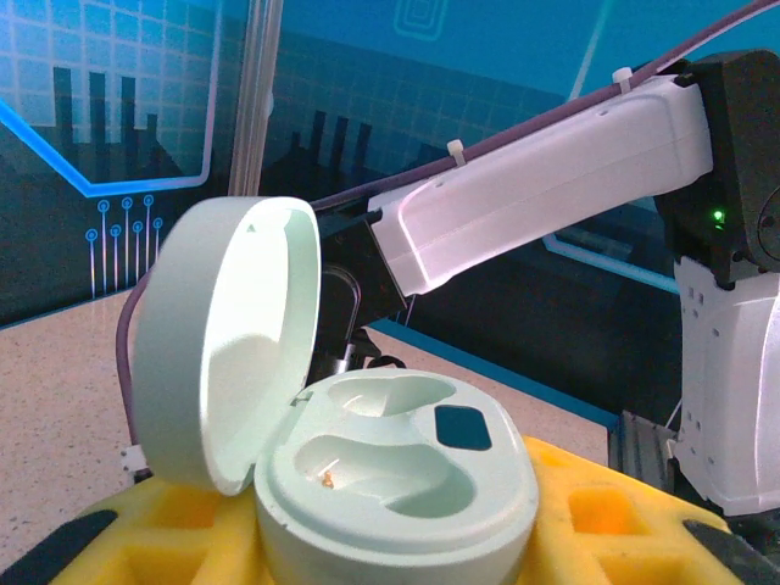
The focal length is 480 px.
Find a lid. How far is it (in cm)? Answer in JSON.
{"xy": [188, 366], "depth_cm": 5.0}
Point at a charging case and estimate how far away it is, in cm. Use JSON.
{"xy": [388, 475], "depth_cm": 6.9}
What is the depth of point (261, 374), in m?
0.087
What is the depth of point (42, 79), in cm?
52.5
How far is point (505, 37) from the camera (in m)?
0.646
